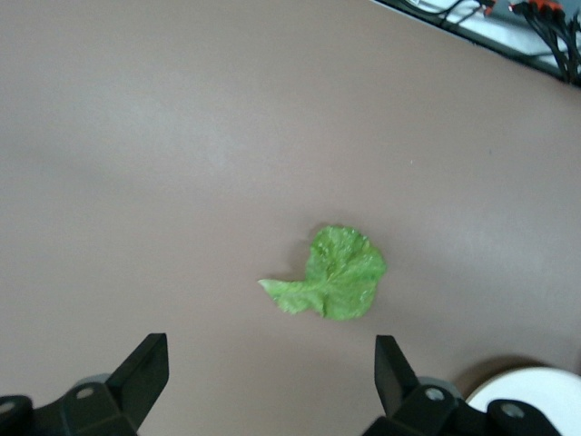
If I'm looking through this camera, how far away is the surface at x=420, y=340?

496 millimeters.

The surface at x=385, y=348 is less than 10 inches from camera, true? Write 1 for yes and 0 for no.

1

